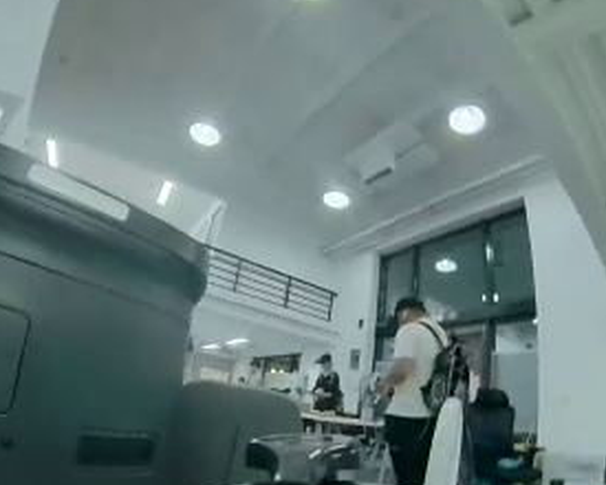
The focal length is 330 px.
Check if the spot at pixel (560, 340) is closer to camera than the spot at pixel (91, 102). Yes.
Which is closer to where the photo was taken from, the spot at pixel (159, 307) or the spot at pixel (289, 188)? spot at pixel (159, 307)
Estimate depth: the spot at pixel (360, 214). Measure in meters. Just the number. 6.88
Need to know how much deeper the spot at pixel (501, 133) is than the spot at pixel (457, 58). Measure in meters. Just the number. 0.69
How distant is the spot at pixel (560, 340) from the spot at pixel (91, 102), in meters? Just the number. 7.77
